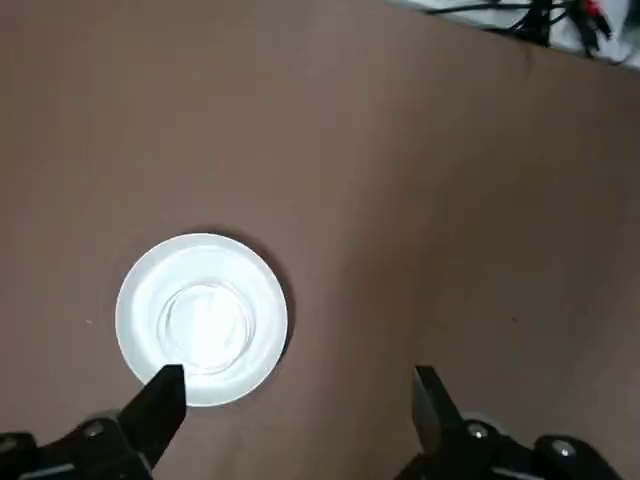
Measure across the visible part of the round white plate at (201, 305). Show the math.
Real size ≈ 18.2 cm
Opposite edges: (125, 279), (279, 356)
Size in the image = sqrt((279 - 125)^2 + (356 - 279)^2) = 172 px
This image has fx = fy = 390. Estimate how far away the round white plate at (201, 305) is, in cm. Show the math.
Depth = focal length * real size / size in the image = 390 * 18.2 / 172 = 41.3 cm
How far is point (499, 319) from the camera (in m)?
0.411
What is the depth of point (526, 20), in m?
0.420
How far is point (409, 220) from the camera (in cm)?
41.2
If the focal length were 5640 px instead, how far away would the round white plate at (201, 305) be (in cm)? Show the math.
Depth = focal length * real size / size in the image = 5640 * 18.2 / 172 = 596.8 cm
